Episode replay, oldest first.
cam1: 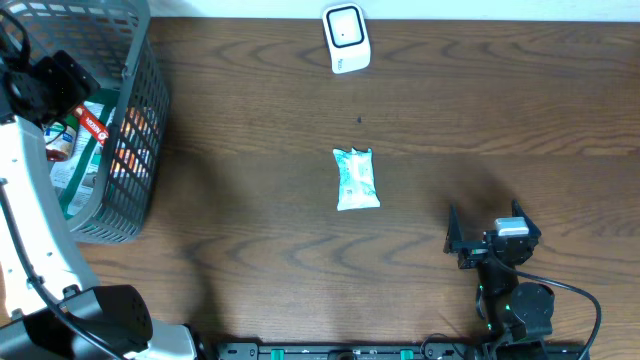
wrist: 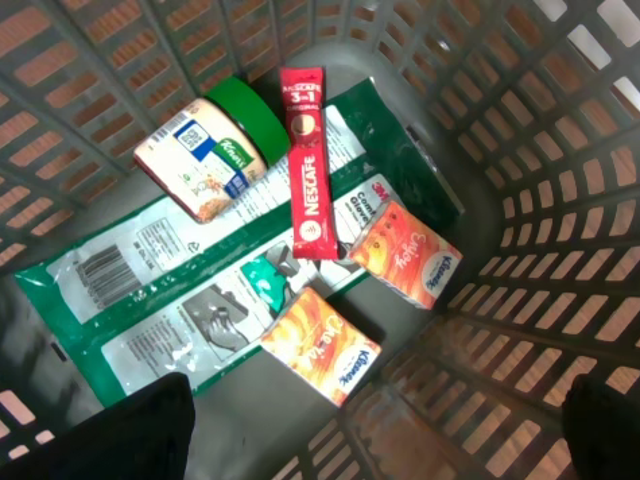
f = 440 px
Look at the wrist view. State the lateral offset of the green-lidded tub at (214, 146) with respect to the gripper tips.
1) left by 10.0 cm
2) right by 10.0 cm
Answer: 1) left by 10.0 cm
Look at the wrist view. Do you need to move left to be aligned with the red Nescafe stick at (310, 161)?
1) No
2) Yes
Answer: 2) Yes
